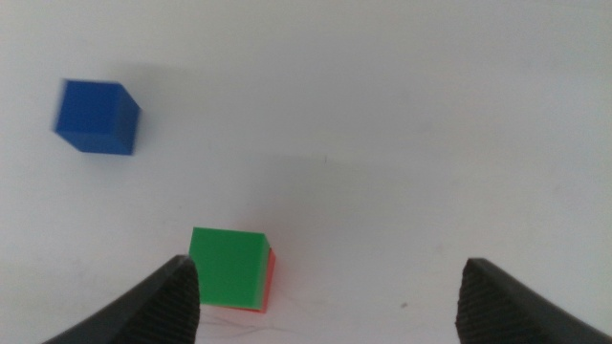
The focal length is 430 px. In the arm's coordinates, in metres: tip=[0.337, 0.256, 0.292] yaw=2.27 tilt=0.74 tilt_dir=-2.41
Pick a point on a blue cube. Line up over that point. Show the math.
Blue cube: at (97, 124)
Going straight down, the gripper lands at: (323, 328)
Offset right in the image ≈ -0.194 m
Offset up in the image ≈ 0.162 m
Image right, in the arm's axes = (cos(yaw), sin(yaw)) = (cos(2.27), sin(2.27)) = (-0.644, 0.765)
Image up, in the arm's axes = (-sin(yaw), cos(yaw)) = (-0.765, -0.644)
Move = offset right × image right + offset up × image up = -0.194 × (-0.644, 0.765) + 0.162 × (-0.765, -0.644) = (0.001, -0.253) m
Goal = tip + move = (0.337, 0.256) + (0.001, -0.253) = (0.338, 0.003) m
Distance to move = √(0.001² + (-0.253)²) = 0.253 m
Lined up to begin with (within 0.02 m)? 0.253 ≥ 0.02, so no
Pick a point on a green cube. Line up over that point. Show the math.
Green cube: at (228, 252)
Going straight down, the gripper lands at: (323, 328)
Offset right in the image ≈ -0.066 m
Offset up in the image ≈ 0.045 m
Image right, in the arm's axes = (cos(yaw), sin(yaw)) = (cos(2.27), sin(2.27)) = (-0.644, 0.765)
Image up, in the arm's axes = (-sin(yaw), cos(yaw)) = (-0.765, -0.644)
Move = offset right × image right + offset up × image up = -0.066 × (-0.644, 0.765) + 0.045 × (-0.765, -0.644) = (0.008, -0.079) m
Goal = tip + move = (0.337, 0.256) + (0.008, -0.079) = (0.345, 0.177) m
Distance to move = √(0.008² + (-0.079)²) = 0.079 m
Lined up to begin with (within 0.02 m)? 0.079 ≥ 0.02, so no
